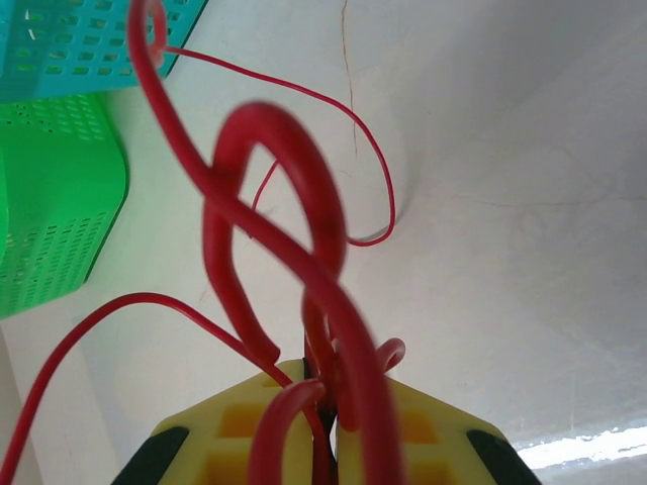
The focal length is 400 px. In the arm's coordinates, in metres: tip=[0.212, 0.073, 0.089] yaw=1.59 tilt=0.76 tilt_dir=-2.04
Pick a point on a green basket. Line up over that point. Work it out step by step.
Green basket: pixel (62, 154)
Going straight down, the gripper lands at: (457, 308)
Gap right in the image ≈ -0.256 m
Gap up in the image ≈ 0.069 m
Image right, in the arm's axes = (cos(yaw), sin(yaw)) = (cos(1.59), sin(1.59)) = (-0.019, 1.000)
Image up, in the arm's axes = (-sin(yaw), cos(yaw)) = (-1.000, -0.019)
Move = gap right · image right + gap up · image up = -0.256 · (-0.019, 1.000) + 0.069 · (-1.000, -0.019) = (-0.064, -0.257) m
Goal = tip + move = (0.212, 0.073) + (-0.064, -0.257) = (0.148, -0.184) m
Distance to move = √((-0.064)² + (-0.257)²) = 0.265 m
Lined up to begin with (within 0.02 m)? 0.265 ≥ 0.02, so no
